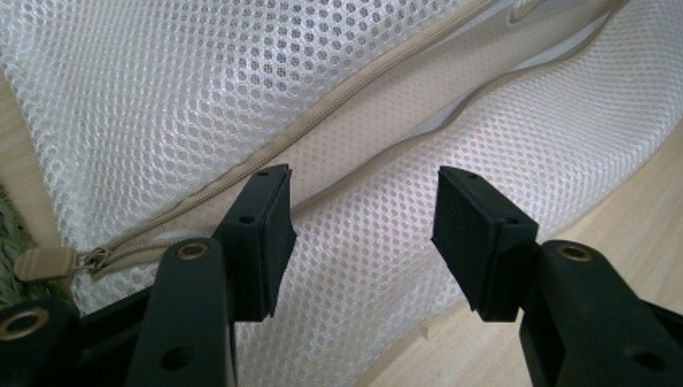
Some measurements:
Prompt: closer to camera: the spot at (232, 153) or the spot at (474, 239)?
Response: the spot at (474, 239)

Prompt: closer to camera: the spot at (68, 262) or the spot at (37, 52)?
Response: the spot at (68, 262)

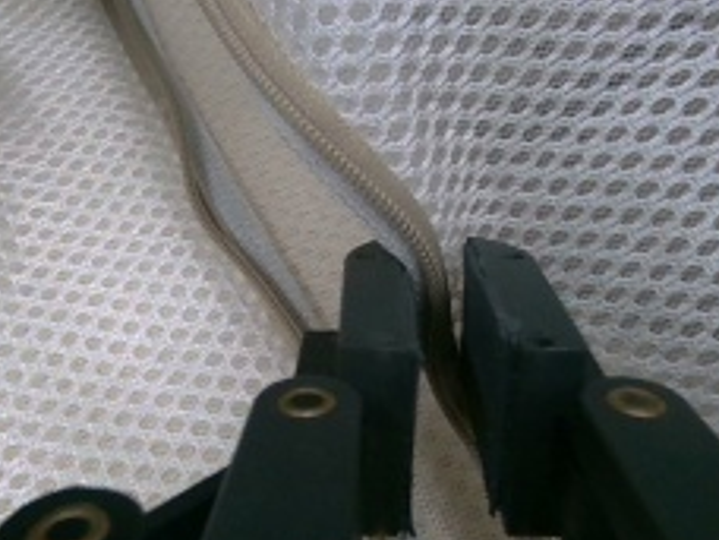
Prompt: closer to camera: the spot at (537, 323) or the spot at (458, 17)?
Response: the spot at (537, 323)

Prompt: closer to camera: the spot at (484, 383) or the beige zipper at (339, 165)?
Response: the spot at (484, 383)

